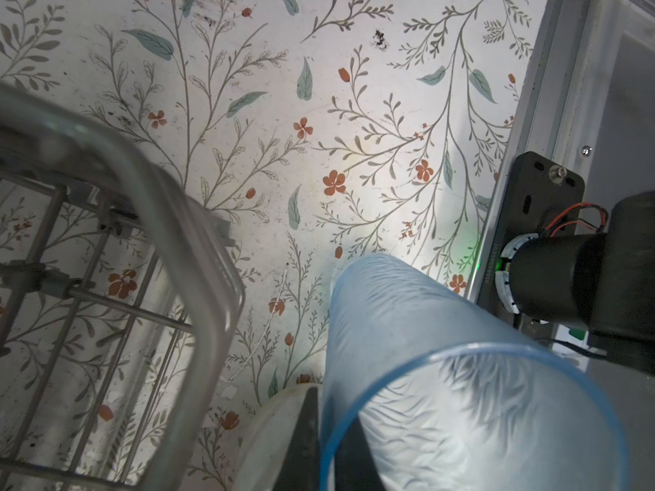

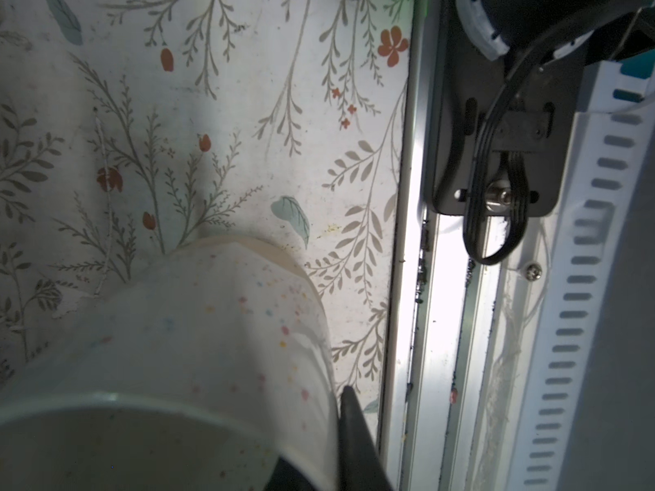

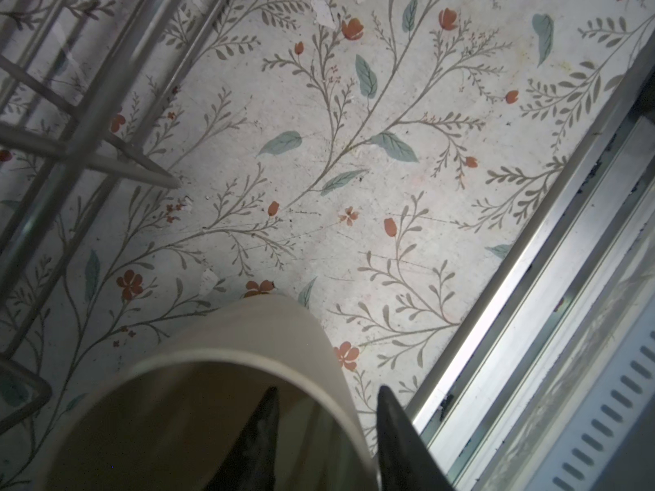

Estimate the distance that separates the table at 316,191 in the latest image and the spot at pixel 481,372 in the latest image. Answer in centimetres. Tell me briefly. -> Best guess: 15.1 centimetres.
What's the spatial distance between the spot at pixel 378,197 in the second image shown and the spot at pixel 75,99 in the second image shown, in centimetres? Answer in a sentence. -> That's roughly 15.1 centimetres.
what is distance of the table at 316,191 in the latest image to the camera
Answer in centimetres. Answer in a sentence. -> I'd estimate 16.4 centimetres.
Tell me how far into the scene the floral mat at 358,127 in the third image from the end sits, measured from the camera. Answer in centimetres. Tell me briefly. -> Looks like 22.1 centimetres.
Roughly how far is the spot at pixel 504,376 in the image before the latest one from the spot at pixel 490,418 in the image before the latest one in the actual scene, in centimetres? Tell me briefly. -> 3.0 centimetres
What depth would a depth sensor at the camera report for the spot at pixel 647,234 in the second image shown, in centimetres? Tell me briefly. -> 16.3 centimetres, roughly.
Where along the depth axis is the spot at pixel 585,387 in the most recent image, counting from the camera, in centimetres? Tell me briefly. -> Approximately 18.0 centimetres.
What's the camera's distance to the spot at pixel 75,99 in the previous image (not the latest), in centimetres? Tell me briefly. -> Looks like 12.8 centimetres.
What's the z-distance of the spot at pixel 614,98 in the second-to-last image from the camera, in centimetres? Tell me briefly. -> Depth: 14.6 centimetres.
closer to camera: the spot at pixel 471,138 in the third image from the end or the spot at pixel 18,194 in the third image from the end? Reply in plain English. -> The spot at pixel 18,194 in the third image from the end.
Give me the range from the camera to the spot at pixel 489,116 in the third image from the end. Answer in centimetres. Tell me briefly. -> 24.4 centimetres or so.
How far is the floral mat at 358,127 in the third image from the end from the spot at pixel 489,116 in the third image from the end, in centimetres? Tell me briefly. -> Best guess: 12.3 centimetres.
